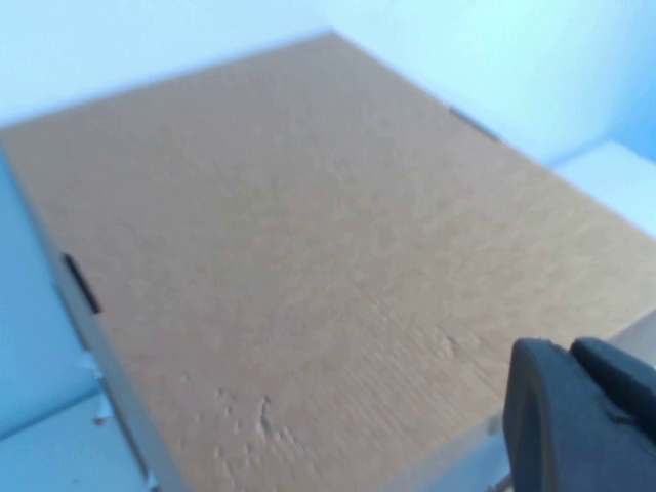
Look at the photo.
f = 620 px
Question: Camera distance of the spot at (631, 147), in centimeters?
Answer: 96.3

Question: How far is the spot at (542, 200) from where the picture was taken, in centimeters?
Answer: 36.3

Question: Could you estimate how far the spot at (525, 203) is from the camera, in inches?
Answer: 14.2

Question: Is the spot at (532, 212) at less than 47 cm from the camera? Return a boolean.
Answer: true

